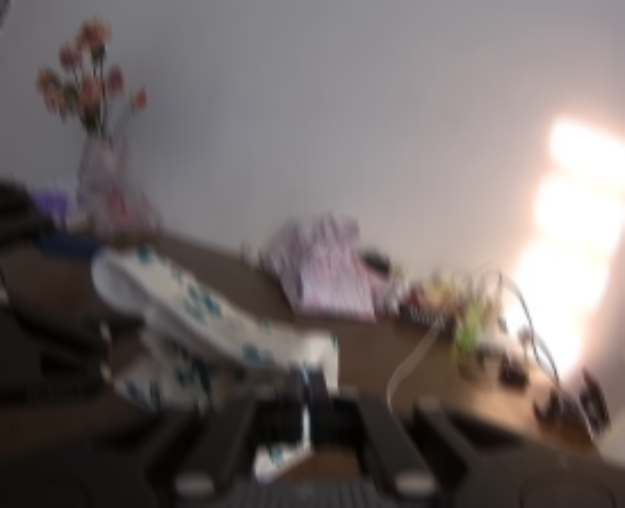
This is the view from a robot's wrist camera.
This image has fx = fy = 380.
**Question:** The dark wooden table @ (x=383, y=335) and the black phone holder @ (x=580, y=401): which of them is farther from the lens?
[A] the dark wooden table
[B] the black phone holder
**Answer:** A

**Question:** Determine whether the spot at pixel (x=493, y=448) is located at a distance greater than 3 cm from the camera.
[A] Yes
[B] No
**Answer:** A

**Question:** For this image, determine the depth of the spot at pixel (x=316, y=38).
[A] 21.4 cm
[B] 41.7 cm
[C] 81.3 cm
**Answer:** C

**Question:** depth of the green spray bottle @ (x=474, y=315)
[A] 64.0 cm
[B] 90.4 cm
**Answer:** A

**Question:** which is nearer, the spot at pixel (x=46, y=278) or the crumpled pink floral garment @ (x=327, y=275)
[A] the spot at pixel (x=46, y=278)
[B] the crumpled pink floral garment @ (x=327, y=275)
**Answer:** A

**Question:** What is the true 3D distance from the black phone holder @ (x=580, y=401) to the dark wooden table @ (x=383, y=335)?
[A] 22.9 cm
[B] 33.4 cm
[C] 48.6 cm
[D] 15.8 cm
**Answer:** B

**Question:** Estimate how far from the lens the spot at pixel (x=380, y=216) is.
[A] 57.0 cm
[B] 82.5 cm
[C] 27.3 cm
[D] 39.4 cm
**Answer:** B

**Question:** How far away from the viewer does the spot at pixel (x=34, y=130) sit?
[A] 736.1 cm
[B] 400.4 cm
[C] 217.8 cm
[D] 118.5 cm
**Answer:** D

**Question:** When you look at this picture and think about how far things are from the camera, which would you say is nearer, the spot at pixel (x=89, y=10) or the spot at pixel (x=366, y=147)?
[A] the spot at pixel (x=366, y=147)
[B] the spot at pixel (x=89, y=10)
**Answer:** A

